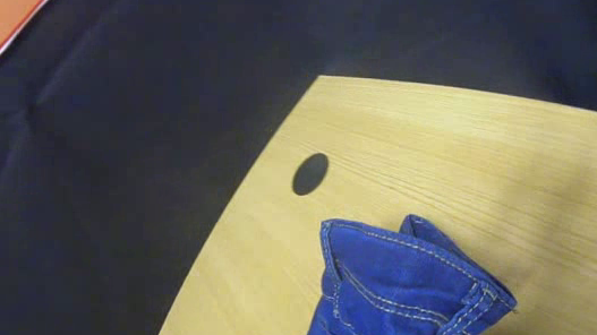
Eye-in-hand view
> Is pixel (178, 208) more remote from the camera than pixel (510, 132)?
yes
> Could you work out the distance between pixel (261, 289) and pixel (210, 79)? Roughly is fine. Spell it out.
two hundred ninety-nine millimetres
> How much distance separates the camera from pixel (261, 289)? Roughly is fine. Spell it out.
three hundred four millimetres
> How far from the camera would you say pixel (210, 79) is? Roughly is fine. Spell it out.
four hundred fifty-two millimetres
